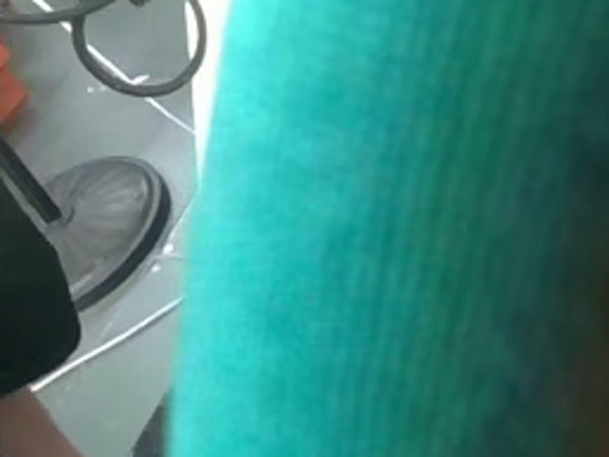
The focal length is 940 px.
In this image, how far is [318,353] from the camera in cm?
6.2

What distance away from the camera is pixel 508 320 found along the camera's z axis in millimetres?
60

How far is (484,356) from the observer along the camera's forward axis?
6.1 centimetres

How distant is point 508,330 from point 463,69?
1.7 centimetres

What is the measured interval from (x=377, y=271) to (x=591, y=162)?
1.5 cm

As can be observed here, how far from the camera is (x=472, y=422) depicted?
0.061 meters

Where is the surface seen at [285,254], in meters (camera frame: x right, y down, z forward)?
(-0.001, 0.002, 0.062)

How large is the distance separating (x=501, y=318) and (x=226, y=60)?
24 mm

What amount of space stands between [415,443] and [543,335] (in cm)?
1.1

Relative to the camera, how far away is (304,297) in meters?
0.062

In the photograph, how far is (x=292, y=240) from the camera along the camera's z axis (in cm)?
6.2

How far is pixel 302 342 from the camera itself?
0.062m

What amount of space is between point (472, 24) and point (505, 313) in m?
0.018

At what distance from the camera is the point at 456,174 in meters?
0.059

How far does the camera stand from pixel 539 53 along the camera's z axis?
0.057 m

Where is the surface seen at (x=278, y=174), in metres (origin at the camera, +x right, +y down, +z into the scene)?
(-0.002, -0.004, 0.061)

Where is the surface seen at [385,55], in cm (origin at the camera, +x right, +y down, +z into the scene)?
(0.5, -1.1, 5.8)
